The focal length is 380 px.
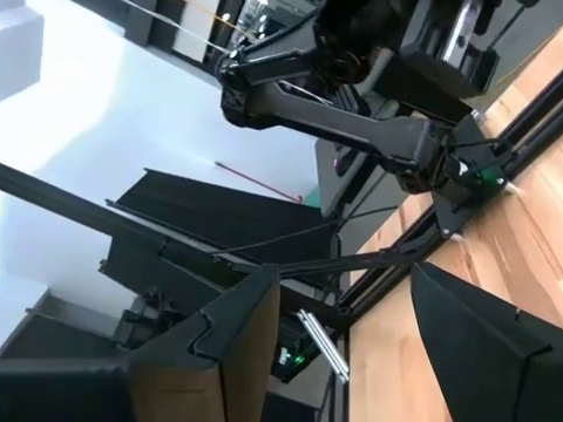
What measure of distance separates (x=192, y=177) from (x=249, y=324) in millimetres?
4009

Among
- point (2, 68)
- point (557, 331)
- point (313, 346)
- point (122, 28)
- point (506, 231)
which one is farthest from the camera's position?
point (122, 28)

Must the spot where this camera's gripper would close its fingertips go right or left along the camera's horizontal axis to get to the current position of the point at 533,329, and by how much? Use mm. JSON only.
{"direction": "right", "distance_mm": 23}

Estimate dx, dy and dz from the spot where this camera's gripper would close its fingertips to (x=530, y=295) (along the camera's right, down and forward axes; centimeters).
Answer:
(25.4, 7.5, 28.5)

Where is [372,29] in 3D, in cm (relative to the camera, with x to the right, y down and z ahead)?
(7.7, -15.2, 31.2)

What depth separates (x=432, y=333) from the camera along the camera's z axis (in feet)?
0.289

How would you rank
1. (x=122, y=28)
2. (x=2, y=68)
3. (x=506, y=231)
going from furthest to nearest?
(x=122, y=28) > (x=2, y=68) > (x=506, y=231)

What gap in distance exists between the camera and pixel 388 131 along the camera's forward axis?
0.515 m

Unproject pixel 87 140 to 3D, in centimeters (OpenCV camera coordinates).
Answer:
(-178.5, -65.7, 367.9)

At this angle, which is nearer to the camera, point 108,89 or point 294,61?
point 294,61

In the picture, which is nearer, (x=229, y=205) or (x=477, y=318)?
(x=477, y=318)

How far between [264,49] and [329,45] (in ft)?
0.466

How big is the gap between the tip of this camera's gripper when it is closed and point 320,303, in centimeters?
66.9

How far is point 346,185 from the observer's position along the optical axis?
0.993 metres

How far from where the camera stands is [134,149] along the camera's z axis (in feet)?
12.387

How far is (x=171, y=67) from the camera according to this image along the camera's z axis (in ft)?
12.135

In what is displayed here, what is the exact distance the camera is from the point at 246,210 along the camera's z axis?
3459mm

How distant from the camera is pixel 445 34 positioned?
0.645ft

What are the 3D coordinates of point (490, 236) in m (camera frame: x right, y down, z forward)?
(0.285, 0.034, 0.490)

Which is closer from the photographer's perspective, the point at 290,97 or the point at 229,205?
the point at 290,97

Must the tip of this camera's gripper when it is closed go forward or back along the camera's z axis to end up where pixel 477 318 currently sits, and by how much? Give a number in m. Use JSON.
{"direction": "back", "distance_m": 0.040}

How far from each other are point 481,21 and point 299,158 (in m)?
3.792

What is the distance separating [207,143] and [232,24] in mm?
1151

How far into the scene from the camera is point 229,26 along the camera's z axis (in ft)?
11.035

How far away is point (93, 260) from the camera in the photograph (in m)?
3.384

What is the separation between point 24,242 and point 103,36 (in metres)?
1.936

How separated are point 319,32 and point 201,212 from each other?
296.0 centimetres
